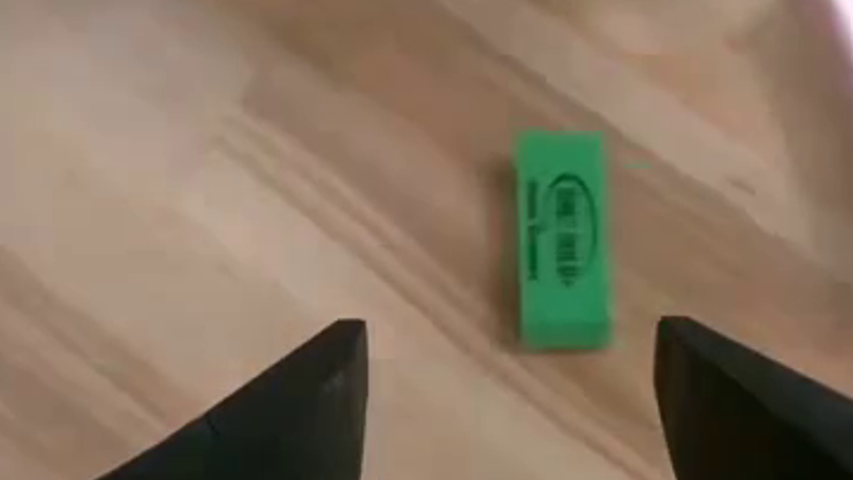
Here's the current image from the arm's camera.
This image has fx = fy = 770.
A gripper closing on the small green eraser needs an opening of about 2.0 cm.
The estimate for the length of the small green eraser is 4.9 cm.
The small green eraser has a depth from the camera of 17.0 cm.
